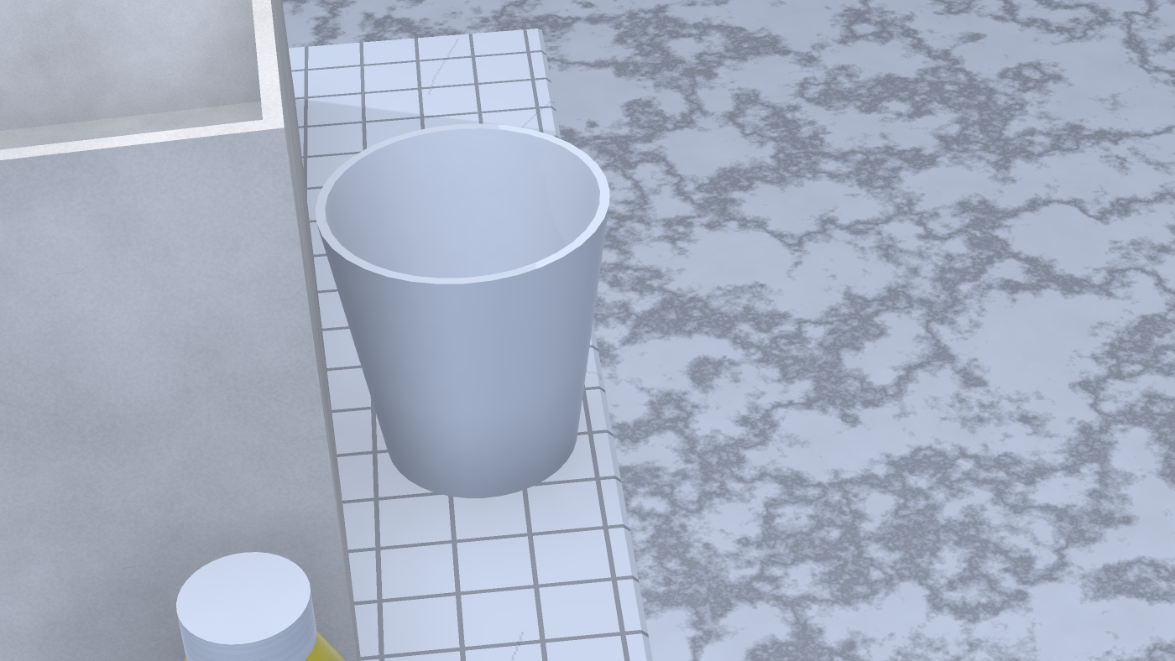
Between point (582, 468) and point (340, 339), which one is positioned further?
point (340, 339)

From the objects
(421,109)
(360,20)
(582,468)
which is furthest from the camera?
(360,20)

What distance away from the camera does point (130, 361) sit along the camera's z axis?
1.562ft

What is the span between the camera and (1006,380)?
6.815 ft

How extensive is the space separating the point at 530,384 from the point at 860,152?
1.81 m

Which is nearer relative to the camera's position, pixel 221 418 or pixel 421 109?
pixel 221 418

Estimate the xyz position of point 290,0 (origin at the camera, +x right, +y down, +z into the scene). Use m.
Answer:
(-0.382, -0.425, 2.767)

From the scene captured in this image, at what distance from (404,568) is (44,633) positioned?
0.532ft

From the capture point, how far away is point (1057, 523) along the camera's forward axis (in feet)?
6.26

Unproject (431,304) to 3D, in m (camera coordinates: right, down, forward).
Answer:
(-0.046, -0.007, 0.629)

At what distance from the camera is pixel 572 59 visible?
261.7 cm

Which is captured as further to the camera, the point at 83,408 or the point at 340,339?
the point at 340,339

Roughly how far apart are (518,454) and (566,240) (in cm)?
7.2

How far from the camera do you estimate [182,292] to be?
1.535 ft

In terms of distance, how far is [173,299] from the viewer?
0.47 metres

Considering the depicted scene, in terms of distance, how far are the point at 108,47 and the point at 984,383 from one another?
134.9 centimetres

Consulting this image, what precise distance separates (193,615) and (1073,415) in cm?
164.6

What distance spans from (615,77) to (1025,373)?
2.354 feet

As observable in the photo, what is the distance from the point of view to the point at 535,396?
66.3cm

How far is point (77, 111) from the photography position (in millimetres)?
880

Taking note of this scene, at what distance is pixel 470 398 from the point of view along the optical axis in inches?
25.81

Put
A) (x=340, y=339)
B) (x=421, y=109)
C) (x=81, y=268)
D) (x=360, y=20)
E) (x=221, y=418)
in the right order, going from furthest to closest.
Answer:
(x=360, y=20), (x=421, y=109), (x=340, y=339), (x=221, y=418), (x=81, y=268)

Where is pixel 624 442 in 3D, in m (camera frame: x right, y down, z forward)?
(0.035, 0.105, 2.021)
